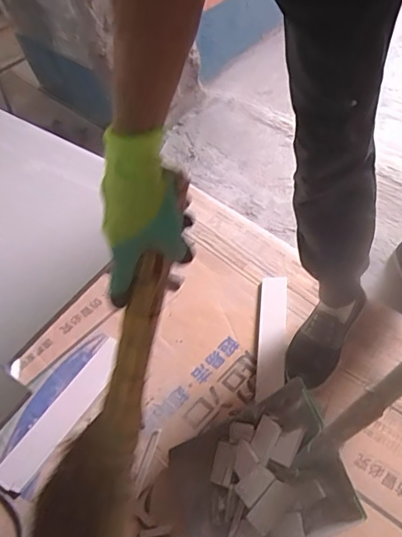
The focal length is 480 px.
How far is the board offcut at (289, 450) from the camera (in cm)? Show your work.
Edges: (300, 428), (280, 465)
Physical size: about 6.6 cm
Size in the image = sqrt((300 - 280)^2 + (465 - 428)^2) = 42 px
Depth = focal length * physical size / size in the image = 480 * 6.6 / 42 = 75.4 cm
